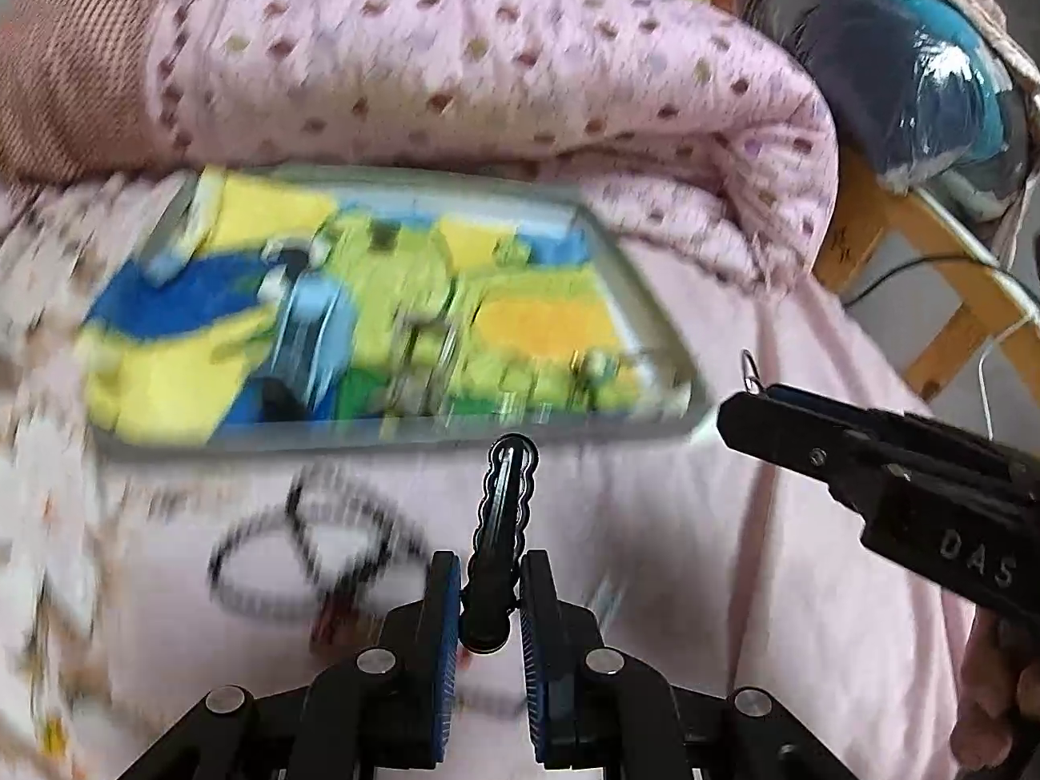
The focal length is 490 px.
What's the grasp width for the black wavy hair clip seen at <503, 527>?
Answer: 1.3 cm
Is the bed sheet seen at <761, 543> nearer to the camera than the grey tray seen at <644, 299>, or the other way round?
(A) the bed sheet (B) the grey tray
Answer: (A)
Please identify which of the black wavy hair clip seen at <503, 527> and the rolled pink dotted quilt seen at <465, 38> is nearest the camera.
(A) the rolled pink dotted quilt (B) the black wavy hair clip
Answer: (B)
